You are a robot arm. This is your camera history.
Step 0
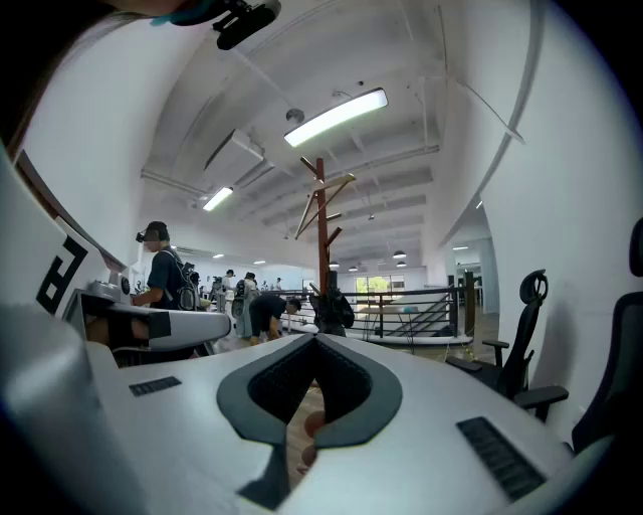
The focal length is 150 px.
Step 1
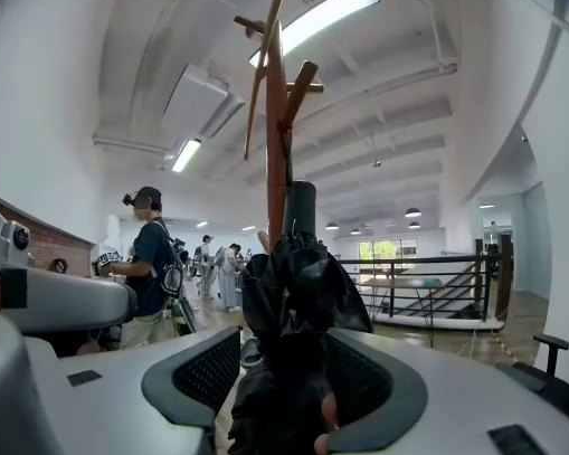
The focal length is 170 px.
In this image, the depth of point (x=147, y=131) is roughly 197 cm.
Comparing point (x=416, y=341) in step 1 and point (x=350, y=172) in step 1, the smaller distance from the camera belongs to point (x=416, y=341) in step 1.
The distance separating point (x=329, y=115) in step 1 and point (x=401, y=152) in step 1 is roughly 199 cm.
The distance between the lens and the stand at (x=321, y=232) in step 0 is 53 cm.
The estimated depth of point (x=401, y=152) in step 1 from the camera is 313 cm.
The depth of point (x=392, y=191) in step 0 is 342 cm.
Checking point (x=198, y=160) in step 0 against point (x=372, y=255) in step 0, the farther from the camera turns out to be point (x=372, y=255) in step 0.
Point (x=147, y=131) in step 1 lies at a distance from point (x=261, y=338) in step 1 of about 318 cm.
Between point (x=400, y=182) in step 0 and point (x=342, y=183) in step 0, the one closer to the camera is point (x=342, y=183) in step 0.
